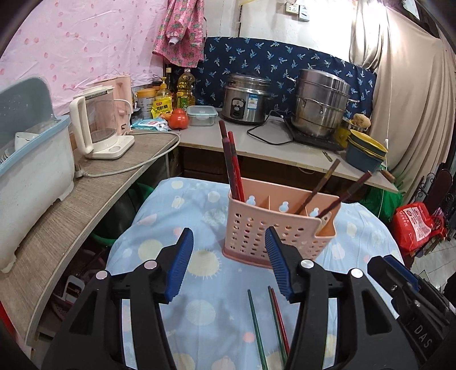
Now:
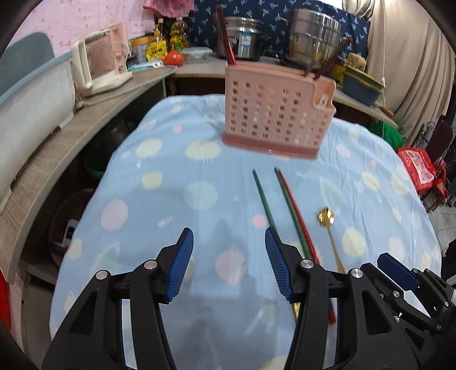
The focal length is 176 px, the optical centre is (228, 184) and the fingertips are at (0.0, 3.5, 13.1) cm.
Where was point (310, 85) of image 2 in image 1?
[314, 222]
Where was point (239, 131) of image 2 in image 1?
[239, 250]
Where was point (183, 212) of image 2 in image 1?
[185, 326]
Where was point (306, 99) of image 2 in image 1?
[308, 232]
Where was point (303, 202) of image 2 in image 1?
[289, 319]
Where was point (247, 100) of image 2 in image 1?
[248, 230]
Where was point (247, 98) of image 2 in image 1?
[249, 229]
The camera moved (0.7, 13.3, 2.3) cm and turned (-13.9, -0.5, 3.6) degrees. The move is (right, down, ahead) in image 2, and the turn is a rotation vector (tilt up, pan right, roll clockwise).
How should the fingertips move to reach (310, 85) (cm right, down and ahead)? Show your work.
In image 1: (314, 222)
Lens distortion: too large to triangulate
Estimated depth ≈ 20.3 cm
Right of the camera ≈ 11.8 cm
Down from the camera ≈ -14.2 cm
Offset = (right, down, depth) − fingertips = (11.8, -14.2, 20.3) − (0.0, 3.5, 13.1) = (11.8, -17.7, 7.2) cm
If I closed now, would that point be between the fingertips? no
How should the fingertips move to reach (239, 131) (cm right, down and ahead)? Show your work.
In image 1: (239, 250)
Lens distortion: too large to triangulate
Estimated depth ≈ 29.5 cm
Right of the camera ≈ 2.0 cm
Down from the camera ≈ -9.3 cm
Offset = (right, down, depth) − fingertips = (2.0, -9.3, 29.5) − (0.0, 3.5, 13.1) = (2.0, -12.8, 16.4) cm
If I closed now, would that point be between the fingertips? no
